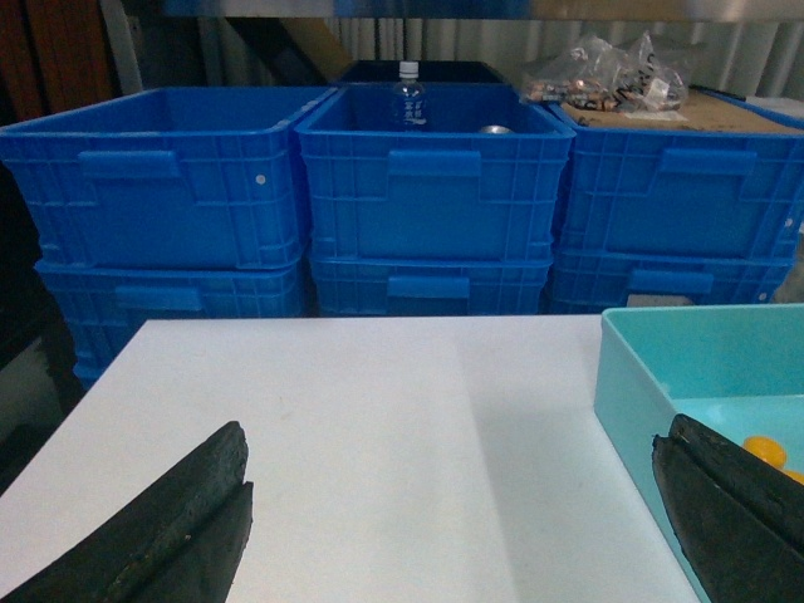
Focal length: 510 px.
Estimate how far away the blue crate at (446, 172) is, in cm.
57.9
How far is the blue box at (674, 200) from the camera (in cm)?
63.9
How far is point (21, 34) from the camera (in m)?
0.765
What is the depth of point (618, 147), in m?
0.592
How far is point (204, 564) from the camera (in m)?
0.080
